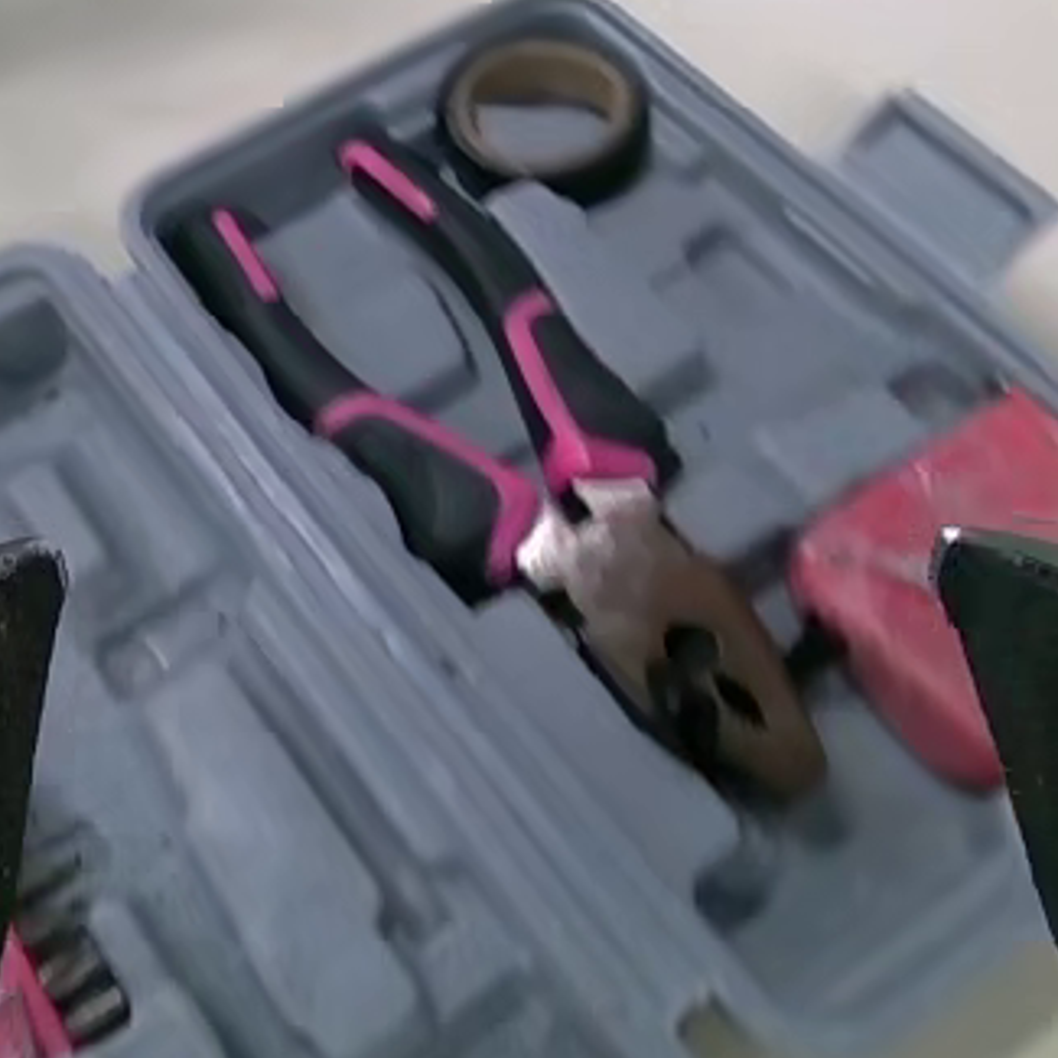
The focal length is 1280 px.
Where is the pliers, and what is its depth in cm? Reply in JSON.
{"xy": [665, 626], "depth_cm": 20.3}
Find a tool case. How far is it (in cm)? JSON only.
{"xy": [411, 909], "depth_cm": 18.7}
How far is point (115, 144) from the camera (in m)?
0.288
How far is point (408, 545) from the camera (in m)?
0.218
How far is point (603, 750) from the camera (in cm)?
19.6
